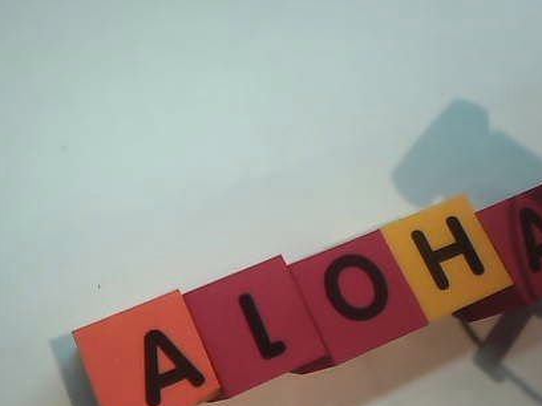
Which direction, left or right, is a sideways-moving arm going if it passes over the red block near <253, 319> before the orange block near <149, 368>?
[1] right
[2] left
2
A curtain drawn sideways across the camera's view hides the red block near <253, 319> sooner than the H-topped yellow block near <447, 258>. Was it drawn from the left or right?
[1] left
[2] right
1
Is a small rightward camera yaw a good way to centre the orange block near <149, 368>?
[1] yes
[2] no
2
